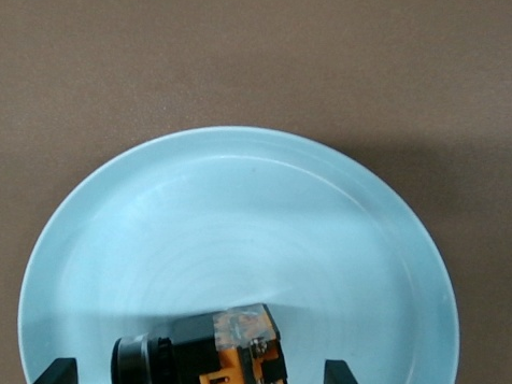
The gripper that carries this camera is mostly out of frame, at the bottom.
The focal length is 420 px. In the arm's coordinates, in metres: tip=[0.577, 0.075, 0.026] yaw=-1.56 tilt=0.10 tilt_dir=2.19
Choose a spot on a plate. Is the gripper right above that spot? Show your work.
Plate: pixel (210, 219)
Where the gripper would land: (201, 382)
Gap right in the picture ≈ 0.002 m
Gap up in the picture ≈ 0.061 m
Picture right, in the arm's axes = (cos(yaw), sin(yaw)) = (cos(-1.56), sin(-1.56)) = (0.011, -1.000)
Picture up, in the arm's axes = (-sin(yaw), cos(yaw)) = (1.000, 0.011)
Move = gap right × picture right + gap up × picture up = 0.002 × (0.011, -1.000) + 0.061 × (1.000, 0.011) = (0.061, -0.001) m
Goal = tip + move = (0.577, 0.075) + (0.061, -0.001) = (0.638, 0.074) m
Distance to move = √(0.061² + (-0.001)²) = 0.061 m
Lined up (within 0.02 m)? 0.061 ≥ 0.02, so no
